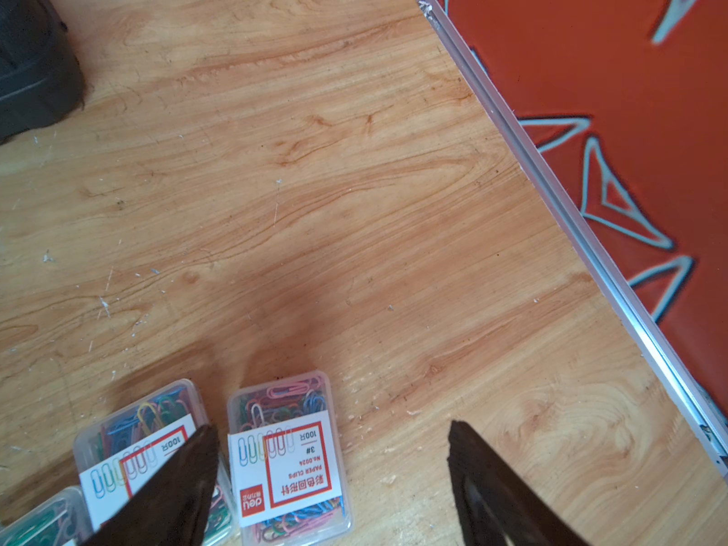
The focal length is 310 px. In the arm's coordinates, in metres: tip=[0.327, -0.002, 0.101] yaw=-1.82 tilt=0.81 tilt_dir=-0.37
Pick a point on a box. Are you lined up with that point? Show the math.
Box: pixel (285, 450)
Going straight down, the gripper lands at: (322, 419)
Offset right in the picture ≈ -0.018 m
Offset up in the picture ≈ -0.012 m
Picture right, in the arm's axes = (cos(yaw), sin(yaw)) = (cos(-1.82), sin(-1.82)) = (-0.247, -0.969)
Picture up, in the arm's axes = (-sin(yaw), cos(yaw)) = (0.969, -0.247)
Move = offset right × picture right + offset up × picture up = -0.018 × (-0.247, -0.969) + (-0.012) × (0.969, -0.247) = (-0.007, 0.020) m
Goal = tip + move = (0.327, -0.002) + (-0.007, 0.020) = (0.320, 0.018) m
Distance to move = √((-0.007)² + 0.020²) = 0.021 m
Lined up (within 0.02 m)? 0.021 ≥ 0.02, so no
